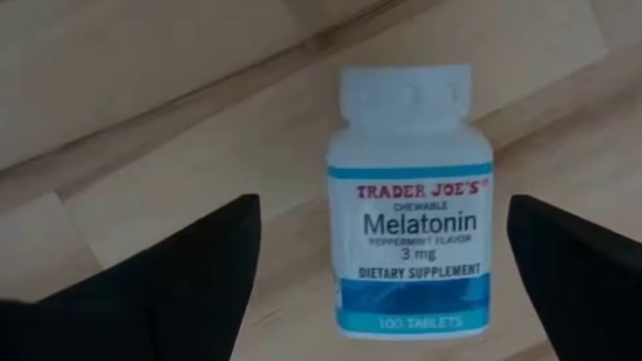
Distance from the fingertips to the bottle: 0.7 inches.
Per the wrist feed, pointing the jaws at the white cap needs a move up.
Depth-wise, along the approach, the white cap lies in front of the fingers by 0.9 inches.
